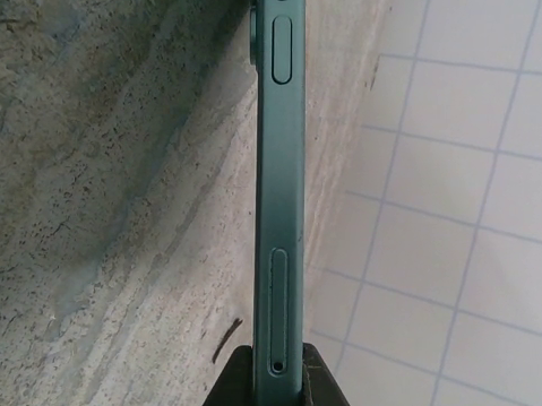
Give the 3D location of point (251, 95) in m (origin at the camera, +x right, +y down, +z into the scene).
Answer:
(-0.007, -0.039, 0.161)

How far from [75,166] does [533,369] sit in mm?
422

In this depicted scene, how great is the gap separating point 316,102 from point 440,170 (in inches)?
8.71

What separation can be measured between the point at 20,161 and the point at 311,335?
39.5 centimetres

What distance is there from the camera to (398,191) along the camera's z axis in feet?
1.382

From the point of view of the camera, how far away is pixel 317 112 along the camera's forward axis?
241 mm

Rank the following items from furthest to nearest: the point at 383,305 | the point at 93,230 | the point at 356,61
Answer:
the point at 383,305 > the point at 356,61 > the point at 93,230

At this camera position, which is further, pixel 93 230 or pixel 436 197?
pixel 436 197

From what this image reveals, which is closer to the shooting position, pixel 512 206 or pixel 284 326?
pixel 284 326

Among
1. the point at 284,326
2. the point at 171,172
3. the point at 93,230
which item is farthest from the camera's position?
the point at 171,172

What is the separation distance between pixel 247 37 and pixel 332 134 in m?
0.141

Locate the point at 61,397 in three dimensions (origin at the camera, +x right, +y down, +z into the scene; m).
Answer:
(-0.050, 0.047, 0.104)

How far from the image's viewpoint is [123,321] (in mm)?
120

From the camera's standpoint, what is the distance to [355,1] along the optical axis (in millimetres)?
259

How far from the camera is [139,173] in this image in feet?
0.368

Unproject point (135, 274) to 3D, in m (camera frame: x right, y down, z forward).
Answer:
(-0.037, 0.019, 0.120)

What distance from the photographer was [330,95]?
0.841 ft

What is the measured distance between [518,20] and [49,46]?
1.398ft

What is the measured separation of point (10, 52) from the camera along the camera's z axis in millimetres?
73

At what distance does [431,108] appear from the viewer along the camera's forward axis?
1.358 feet

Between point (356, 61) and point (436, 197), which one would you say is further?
point (436, 197)

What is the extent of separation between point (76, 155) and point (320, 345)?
1.283 feet

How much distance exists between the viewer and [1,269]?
8.1cm
